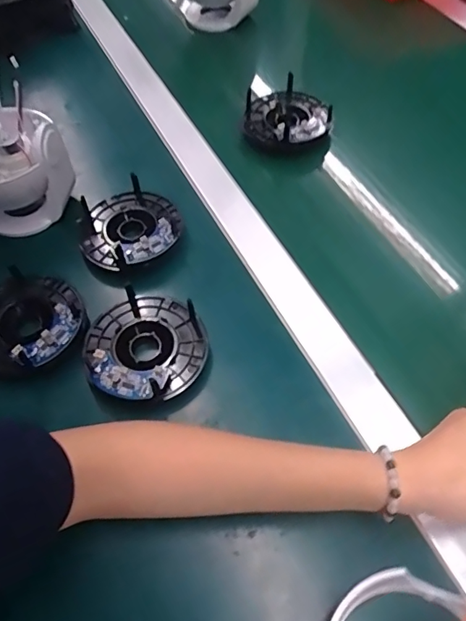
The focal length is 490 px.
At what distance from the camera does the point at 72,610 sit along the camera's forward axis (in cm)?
30.7

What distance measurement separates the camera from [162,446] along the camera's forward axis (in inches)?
11.96

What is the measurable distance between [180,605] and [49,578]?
0.089 m

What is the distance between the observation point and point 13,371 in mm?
393

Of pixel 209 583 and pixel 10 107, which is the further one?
pixel 10 107

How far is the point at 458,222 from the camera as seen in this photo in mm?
962

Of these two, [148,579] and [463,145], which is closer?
[148,579]

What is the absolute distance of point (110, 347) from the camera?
410 mm

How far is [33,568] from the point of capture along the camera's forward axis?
0.301 metres

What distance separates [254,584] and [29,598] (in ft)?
0.488

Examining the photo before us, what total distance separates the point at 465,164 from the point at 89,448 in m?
0.854

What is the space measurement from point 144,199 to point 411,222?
650 mm

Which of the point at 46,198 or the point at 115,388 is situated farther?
the point at 46,198

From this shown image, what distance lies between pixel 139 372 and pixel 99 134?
0.333 m

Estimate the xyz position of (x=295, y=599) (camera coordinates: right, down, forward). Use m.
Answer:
(0.041, 0.191, 0.311)

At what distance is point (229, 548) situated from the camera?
328 millimetres

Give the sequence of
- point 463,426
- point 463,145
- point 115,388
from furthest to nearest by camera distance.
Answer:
point 463,145
point 115,388
point 463,426

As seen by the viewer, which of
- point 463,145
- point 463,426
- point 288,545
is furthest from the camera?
point 463,145

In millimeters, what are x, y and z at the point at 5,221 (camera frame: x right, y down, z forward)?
(-240, -93, 510)

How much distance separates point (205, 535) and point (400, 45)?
837 mm

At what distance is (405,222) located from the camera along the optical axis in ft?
3.218

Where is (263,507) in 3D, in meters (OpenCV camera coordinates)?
(0.020, 0.131, 0.315)

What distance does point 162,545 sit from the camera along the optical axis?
12.81 inches
